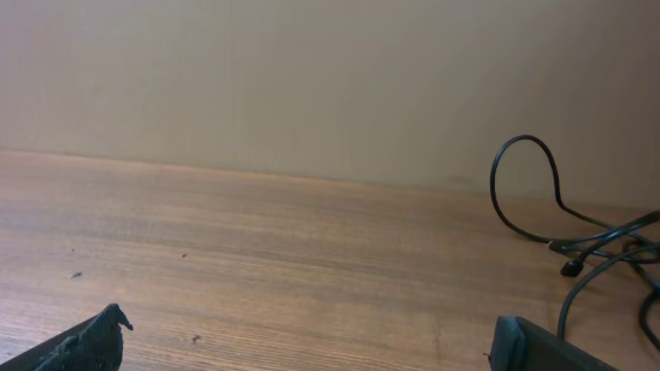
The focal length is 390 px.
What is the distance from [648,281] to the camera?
433 mm

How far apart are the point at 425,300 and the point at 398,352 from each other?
3.00 inches

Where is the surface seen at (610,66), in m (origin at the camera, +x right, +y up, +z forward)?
(0.370, 0.157, 0.530)

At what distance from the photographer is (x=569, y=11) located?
1.669 feet

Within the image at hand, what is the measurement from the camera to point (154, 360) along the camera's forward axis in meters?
0.300

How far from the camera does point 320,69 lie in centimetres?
57.0

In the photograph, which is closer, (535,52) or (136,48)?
(535,52)

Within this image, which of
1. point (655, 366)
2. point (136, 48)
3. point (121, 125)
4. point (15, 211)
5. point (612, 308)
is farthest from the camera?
point (121, 125)

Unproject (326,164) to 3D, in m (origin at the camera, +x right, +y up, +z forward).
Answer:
(-0.006, 0.034, 0.632)

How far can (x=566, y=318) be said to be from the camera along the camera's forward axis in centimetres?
37.4

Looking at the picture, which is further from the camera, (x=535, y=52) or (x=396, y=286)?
(x=535, y=52)

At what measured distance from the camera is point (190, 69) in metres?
0.588

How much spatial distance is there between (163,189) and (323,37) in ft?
1.049

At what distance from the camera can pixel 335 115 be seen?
59.6cm

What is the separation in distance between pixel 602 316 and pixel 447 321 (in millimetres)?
154

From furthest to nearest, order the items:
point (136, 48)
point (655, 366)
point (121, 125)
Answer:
point (121, 125)
point (136, 48)
point (655, 366)

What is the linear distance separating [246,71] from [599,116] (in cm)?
50.6

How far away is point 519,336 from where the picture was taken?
0.087 meters

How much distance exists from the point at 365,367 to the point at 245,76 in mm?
443

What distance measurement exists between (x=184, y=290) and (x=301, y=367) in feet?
0.477

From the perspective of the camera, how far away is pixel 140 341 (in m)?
0.315

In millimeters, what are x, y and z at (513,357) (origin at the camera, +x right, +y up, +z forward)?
(42, -39, 89)

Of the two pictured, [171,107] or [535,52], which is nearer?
[535,52]
